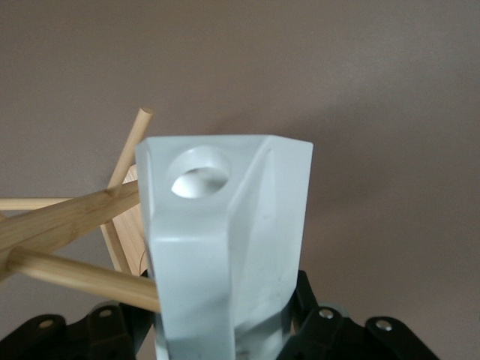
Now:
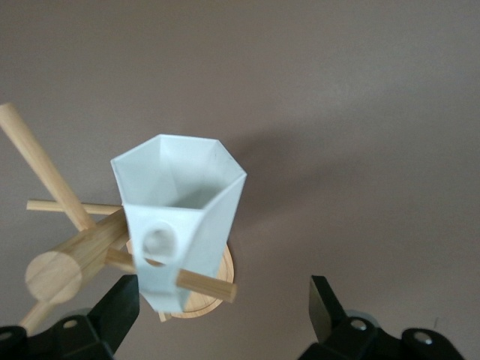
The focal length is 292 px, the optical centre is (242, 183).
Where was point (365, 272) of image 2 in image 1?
[392, 260]
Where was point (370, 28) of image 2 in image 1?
out of view
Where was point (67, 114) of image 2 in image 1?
[39, 101]
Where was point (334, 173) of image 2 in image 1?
[348, 147]
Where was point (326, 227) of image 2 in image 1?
[342, 210]
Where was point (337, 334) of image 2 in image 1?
on the gripper
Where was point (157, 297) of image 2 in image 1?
moved
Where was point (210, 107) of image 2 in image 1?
[197, 81]
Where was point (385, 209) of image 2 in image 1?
[410, 185]
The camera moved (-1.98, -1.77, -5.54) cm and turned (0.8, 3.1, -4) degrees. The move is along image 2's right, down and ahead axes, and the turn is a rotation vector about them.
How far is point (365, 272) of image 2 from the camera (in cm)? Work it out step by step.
Same point in image 1: (392, 260)
Lens distortion: small
Without the rotation = (392, 260) rotated by (-0.8, -3.1, 4) degrees = (367, 272)
Disparity in x = 367 - 365 = 2 px, too small to triangulate
Depth ≈ 45.8 cm
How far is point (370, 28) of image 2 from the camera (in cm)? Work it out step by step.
Same point in image 1: out of view, so can't triangulate
Depth ≈ 42.3 cm
